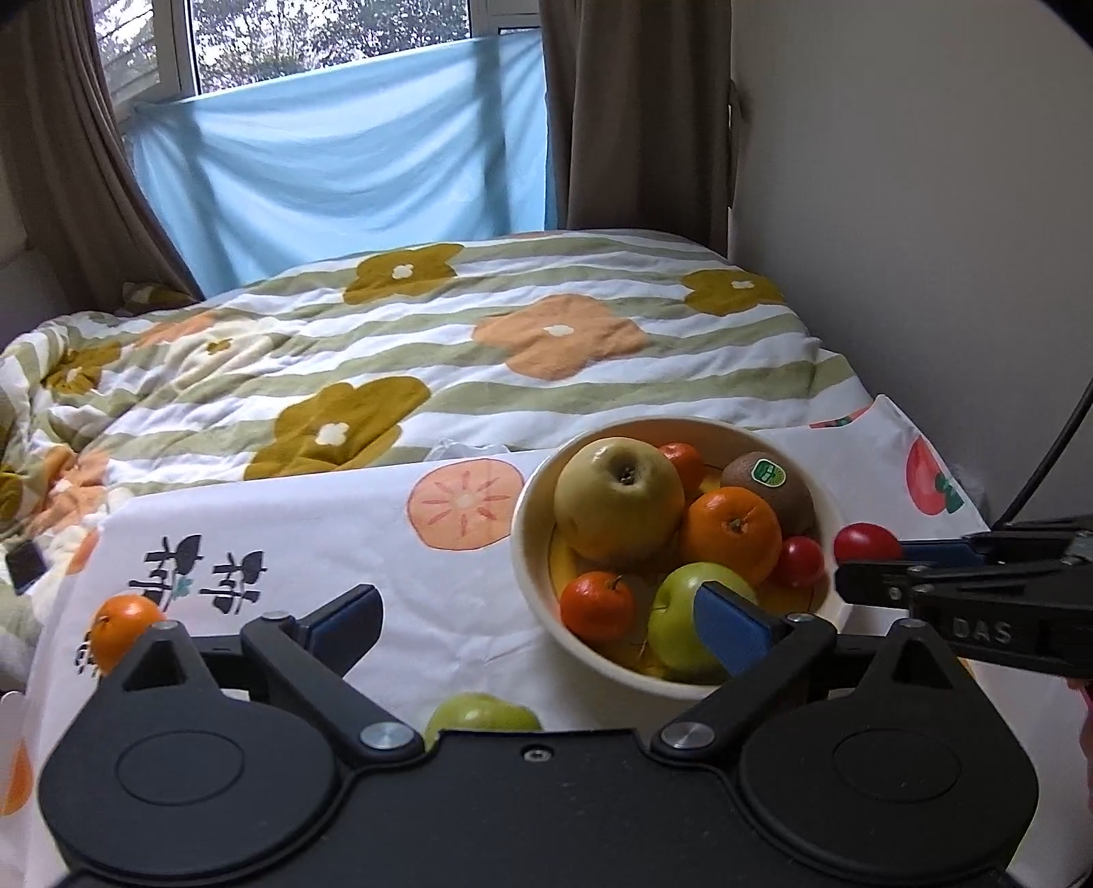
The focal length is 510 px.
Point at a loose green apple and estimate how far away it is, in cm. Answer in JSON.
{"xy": [483, 712], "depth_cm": 19.6}
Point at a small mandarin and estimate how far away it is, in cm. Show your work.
Pixel: (596, 605)
Edge pixels: (569, 583), (627, 633)
Span in the image = sqrt((627 - 569)**2 + (633 - 583)**2) = 77 px
Actual span ~ 3.8 cm
Depth = focal length * actual span / span in the image = 510 * 3.8 / 77 = 25.2 cm
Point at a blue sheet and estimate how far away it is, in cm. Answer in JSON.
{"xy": [341, 171], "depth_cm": 125.8}
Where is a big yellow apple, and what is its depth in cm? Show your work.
Pixel: (619, 501)
Edge pixels: (556, 482), (680, 524)
Span in the image = sqrt((680 - 556)**2 + (524 - 482)**2) = 131 px
Actual span ~ 7.3 cm
Depth = focal length * actual span / span in the image = 510 * 7.3 / 131 = 28.4 cm
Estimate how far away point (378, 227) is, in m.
1.397
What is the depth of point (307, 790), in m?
0.048
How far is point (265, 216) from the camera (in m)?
1.288
